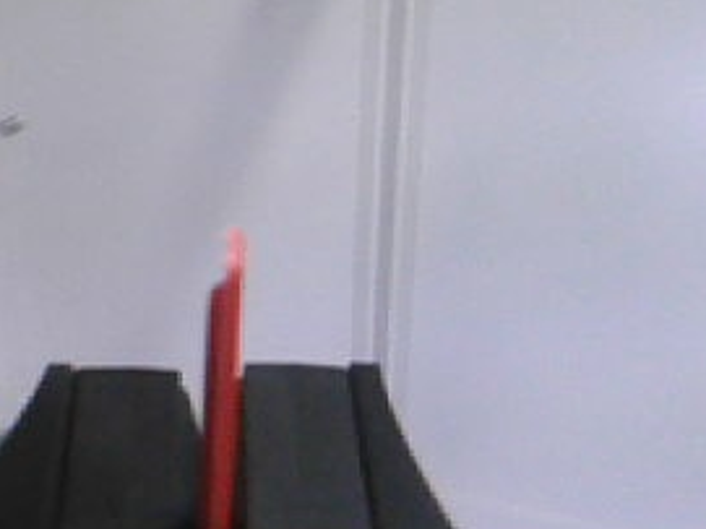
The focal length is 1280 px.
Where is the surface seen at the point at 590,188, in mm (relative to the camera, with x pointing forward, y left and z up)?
(1176, -210, 69)

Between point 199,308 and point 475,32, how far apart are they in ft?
1.469

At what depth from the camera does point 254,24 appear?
1167mm

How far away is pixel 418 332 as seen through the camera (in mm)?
1318

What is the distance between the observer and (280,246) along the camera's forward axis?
1.303m

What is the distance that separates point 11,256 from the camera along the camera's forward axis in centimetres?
140.5

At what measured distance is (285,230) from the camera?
1290mm

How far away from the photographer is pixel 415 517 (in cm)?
9.7

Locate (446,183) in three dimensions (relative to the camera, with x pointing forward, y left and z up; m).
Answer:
(1.212, -0.087, 0.076)

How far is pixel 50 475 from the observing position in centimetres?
9.7

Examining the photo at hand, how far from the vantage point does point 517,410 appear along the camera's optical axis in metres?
1.343

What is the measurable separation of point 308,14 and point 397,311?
0.328m

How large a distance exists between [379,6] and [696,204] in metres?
0.325

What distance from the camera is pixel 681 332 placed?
4.064 ft

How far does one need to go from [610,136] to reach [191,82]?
389 millimetres

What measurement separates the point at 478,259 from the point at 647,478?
0.951ft

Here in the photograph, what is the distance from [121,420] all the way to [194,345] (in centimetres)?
131.3

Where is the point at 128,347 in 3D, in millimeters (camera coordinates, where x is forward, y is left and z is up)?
(1431, 249, -93)
